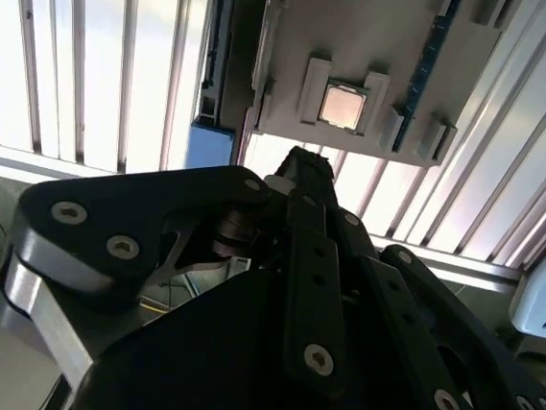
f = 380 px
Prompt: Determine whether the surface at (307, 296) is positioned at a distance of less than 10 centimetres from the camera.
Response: Yes

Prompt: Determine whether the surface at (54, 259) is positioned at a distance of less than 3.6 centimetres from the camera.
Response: No

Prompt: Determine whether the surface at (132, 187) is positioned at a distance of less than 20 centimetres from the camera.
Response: Yes

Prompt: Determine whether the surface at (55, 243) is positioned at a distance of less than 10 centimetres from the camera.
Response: Yes

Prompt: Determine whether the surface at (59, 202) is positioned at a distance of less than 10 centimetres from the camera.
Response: Yes

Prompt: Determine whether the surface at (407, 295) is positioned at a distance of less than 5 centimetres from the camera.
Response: No

